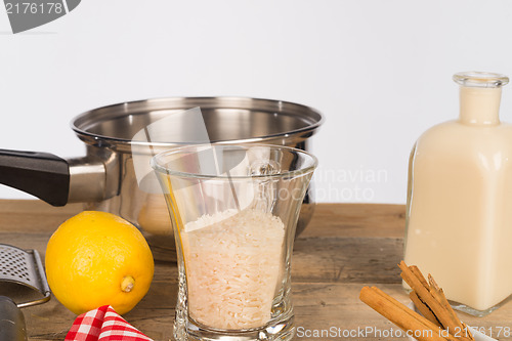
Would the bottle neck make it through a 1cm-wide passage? no
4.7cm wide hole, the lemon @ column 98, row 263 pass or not no
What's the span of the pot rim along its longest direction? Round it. Estimated 20cm.
